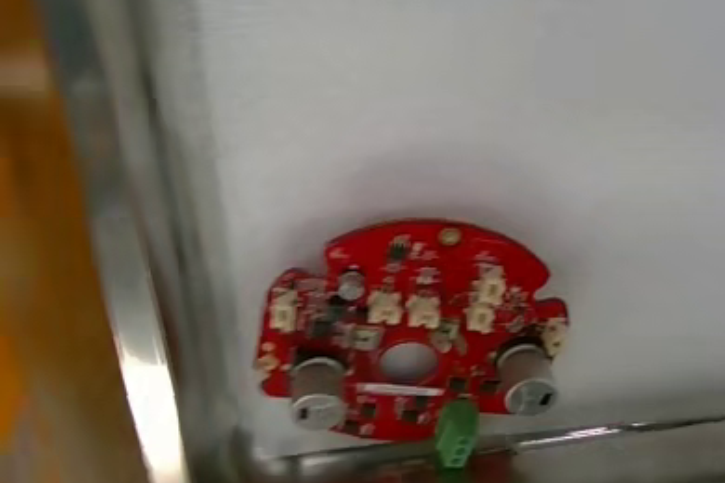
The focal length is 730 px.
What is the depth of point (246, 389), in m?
0.227
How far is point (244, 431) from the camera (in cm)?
23.3
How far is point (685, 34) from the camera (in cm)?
20.3
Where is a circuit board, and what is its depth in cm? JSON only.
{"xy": [408, 322], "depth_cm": 21.3}
